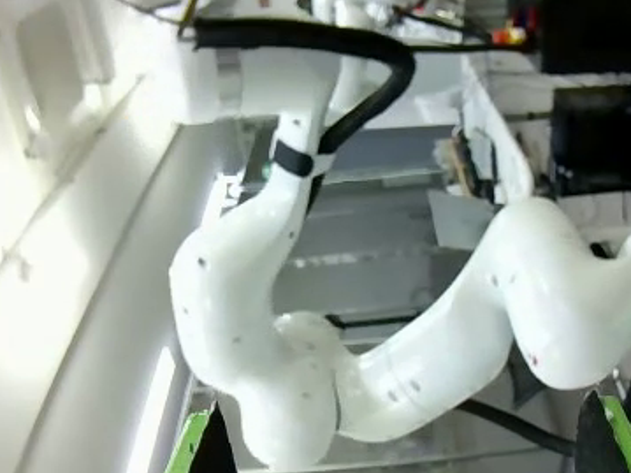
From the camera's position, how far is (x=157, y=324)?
138.08 inches

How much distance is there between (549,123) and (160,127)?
7.555 feet

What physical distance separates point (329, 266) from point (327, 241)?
28.8 cm

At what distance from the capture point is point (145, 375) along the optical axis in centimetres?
323.6

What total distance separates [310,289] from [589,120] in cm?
215.8

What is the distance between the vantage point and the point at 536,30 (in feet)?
5.38

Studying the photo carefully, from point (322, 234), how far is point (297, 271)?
44.8 centimetres

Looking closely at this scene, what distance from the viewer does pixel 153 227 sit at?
3618 mm

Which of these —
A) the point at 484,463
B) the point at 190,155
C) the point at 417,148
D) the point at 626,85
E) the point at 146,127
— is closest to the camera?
the point at 626,85

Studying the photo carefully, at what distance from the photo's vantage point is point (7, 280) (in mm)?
2182

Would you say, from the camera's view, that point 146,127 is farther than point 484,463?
Yes

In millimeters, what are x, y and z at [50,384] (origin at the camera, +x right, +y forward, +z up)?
(-1050, 2354, -574)

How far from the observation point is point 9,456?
2.01m

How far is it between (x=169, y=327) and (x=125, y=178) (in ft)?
3.11

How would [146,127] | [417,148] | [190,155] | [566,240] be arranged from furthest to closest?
[417,148] → [190,155] → [146,127] → [566,240]

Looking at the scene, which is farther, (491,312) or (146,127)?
(146,127)

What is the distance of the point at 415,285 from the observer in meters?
4.01

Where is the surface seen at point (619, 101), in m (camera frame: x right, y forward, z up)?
(1.290, 2.504, 0.585)

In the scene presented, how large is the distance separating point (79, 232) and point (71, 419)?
0.81 metres

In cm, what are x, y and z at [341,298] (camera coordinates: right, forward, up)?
(16.2, 400.6, -38.3)

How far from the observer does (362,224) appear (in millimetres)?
4652

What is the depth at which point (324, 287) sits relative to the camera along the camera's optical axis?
13.502ft
